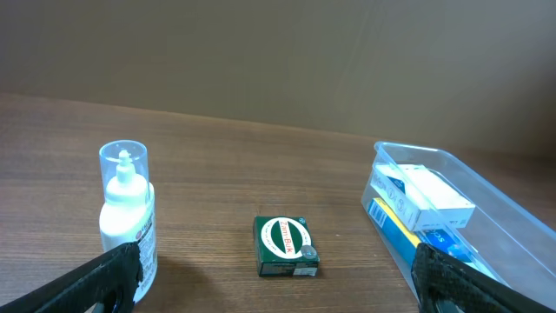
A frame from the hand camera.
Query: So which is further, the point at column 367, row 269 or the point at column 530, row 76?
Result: The point at column 530, row 76
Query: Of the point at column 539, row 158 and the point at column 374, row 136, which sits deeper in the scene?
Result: The point at column 539, row 158
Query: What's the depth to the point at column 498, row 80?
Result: About 26.1 in
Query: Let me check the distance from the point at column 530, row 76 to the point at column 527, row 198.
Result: About 12.4 in
